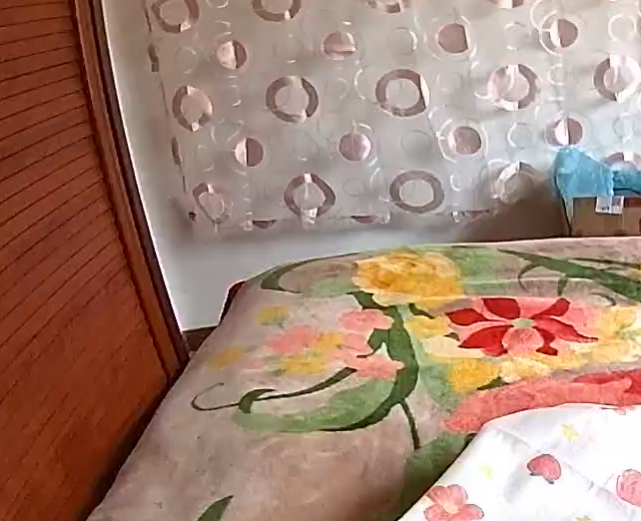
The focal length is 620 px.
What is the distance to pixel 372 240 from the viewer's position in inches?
77.06

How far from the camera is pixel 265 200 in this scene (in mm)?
1983

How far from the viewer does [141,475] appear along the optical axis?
2.337 feet

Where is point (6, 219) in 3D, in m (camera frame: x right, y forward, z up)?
(-0.405, 0.722, 0.077)

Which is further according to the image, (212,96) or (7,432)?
(212,96)

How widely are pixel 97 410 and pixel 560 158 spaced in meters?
1.47

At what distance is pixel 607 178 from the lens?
65.00 inches

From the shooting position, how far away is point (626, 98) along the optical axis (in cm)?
165.7

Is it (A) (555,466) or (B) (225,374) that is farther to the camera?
(B) (225,374)

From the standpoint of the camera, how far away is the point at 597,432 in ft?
1.86

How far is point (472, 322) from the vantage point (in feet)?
3.22

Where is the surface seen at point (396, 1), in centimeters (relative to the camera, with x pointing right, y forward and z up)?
(17.2, 168.6, 76.2)

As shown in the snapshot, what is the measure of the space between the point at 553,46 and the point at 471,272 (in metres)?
0.92

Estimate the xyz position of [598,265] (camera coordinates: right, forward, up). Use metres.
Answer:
(0.518, 1.087, 0.004)

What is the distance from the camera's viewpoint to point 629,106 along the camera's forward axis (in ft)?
5.45

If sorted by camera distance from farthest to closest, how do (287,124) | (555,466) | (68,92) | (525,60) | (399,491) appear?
(287,124) > (525,60) > (68,92) > (399,491) > (555,466)

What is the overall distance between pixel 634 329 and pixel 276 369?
558 millimetres

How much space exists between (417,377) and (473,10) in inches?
48.75

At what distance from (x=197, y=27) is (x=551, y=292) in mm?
1374

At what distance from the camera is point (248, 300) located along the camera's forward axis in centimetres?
117.6

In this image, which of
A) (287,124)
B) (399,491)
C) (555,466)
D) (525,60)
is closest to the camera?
(555,466)

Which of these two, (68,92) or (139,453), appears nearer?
(139,453)

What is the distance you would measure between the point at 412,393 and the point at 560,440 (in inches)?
10.96
